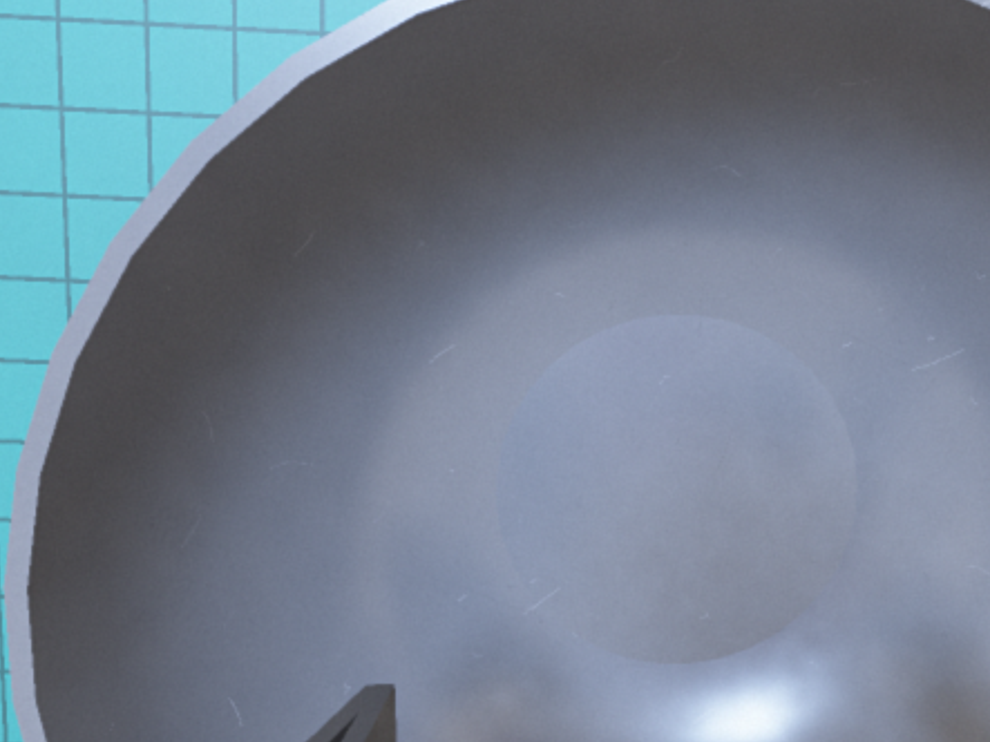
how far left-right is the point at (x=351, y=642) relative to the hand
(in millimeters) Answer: Maybe 63 millimeters to the left.
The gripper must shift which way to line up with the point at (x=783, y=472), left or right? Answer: right
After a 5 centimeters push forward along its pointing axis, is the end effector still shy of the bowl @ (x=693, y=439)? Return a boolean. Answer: True
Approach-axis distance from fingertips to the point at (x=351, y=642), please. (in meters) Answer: The point at (x=351, y=642) is 0.054 meters ahead.
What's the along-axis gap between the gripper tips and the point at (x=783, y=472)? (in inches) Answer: 2.9 inches in the pointing direction.
